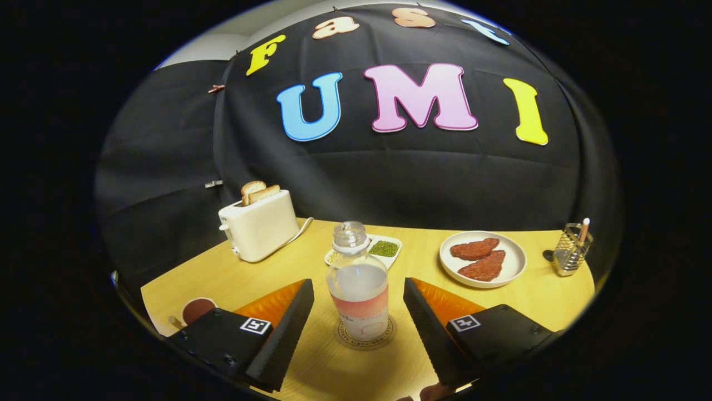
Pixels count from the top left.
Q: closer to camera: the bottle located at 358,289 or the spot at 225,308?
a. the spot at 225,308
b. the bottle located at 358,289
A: b.
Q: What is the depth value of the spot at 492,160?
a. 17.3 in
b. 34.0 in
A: a.
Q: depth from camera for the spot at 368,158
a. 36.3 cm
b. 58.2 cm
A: b.
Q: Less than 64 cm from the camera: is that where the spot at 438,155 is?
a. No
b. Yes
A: b.
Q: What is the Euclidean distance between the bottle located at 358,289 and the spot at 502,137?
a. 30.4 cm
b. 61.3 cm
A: b.
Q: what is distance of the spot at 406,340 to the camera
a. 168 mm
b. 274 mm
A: a.
